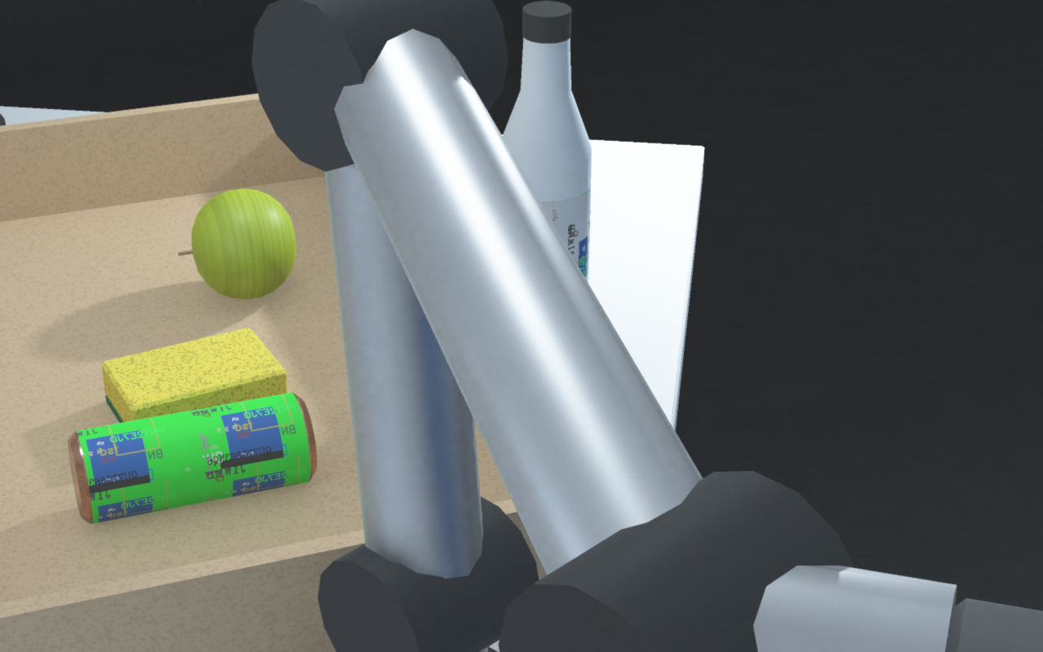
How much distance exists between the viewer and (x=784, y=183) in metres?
3.324

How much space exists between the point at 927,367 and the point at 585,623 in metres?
2.349

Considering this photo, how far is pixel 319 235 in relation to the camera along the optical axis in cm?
136.7

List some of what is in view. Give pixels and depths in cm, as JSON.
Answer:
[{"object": "can", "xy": [191, 457], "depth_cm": 102.5}]

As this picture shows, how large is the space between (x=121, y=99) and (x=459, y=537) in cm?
300.6

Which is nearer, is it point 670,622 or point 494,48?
point 670,622

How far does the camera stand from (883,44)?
396.5cm

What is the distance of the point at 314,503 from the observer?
3.474 feet

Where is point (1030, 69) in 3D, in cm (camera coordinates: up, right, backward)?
(53.6, 106.4, -383.7)

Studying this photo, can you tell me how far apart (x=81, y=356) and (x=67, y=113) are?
436mm

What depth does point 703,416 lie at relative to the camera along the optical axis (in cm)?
261.8

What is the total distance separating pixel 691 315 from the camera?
9.459 ft

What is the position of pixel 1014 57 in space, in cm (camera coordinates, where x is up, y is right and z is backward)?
(57.1, 104.7, -390.0)

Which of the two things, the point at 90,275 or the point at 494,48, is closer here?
the point at 494,48

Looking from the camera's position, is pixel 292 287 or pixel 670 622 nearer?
pixel 670 622

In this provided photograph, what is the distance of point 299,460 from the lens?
3.434 feet

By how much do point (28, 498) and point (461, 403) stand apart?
0.386 m

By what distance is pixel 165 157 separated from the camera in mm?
1406
